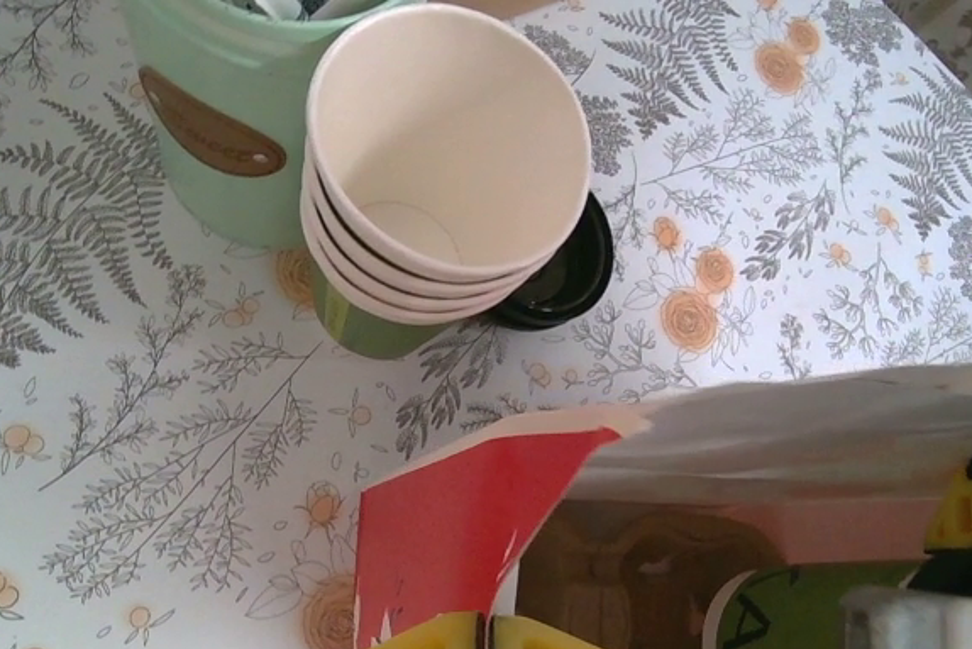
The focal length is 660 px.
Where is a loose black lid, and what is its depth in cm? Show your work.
Position in the image: (581, 271)
Endpoints: (523, 330), (610, 227)
Apparent size = sqrt((610 - 523)^2 + (330 - 227)^2) = 135 px
Actual size ≈ 7.5 cm
Depth = focal length * actual size / apparent size = 660 * 7.5 / 135 = 36.7 cm
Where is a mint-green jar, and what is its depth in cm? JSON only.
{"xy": [220, 102], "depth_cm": 22.4}
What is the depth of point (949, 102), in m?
0.514
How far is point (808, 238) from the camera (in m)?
0.442
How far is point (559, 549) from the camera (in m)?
0.321
